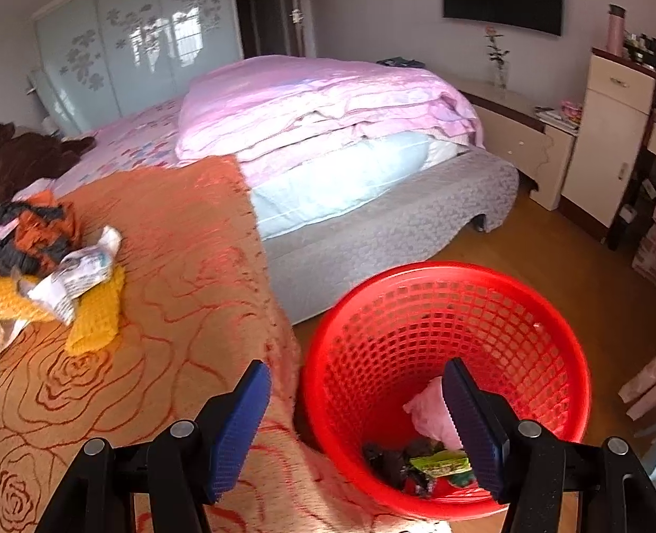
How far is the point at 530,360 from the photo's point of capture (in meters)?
0.231

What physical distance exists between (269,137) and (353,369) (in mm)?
610

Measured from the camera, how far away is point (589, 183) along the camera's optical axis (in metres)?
0.989

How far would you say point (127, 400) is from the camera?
5.98 inches

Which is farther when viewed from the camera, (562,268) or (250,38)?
(250,38)

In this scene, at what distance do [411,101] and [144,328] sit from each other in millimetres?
874

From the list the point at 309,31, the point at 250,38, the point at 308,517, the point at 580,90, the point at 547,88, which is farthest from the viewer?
the point at 309,31

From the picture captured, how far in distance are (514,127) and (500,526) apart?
5.003 ft

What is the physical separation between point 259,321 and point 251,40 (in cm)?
411.8

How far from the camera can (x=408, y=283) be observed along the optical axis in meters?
0.272

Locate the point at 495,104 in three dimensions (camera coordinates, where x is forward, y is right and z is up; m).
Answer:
(1.288, 0.789, 0.802)

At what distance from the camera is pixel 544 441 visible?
0.059m

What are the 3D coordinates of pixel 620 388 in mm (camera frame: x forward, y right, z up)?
(575, 804, -329)

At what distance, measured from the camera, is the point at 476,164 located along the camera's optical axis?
944 mm

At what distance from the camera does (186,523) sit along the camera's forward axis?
0.043 meters

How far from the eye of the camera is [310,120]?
73.8 centimetres

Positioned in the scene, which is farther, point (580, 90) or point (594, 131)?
point (580, 90)

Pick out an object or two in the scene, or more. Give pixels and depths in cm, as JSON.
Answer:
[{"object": "pink bed", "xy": [317, 112], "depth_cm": 73.5}, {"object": "pink bag", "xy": [427, 407], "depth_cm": 29.6}, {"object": "red basket", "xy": [444, 275], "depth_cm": 26.8}, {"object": "wooden floor", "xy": [572, 254], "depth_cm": 100.3}]
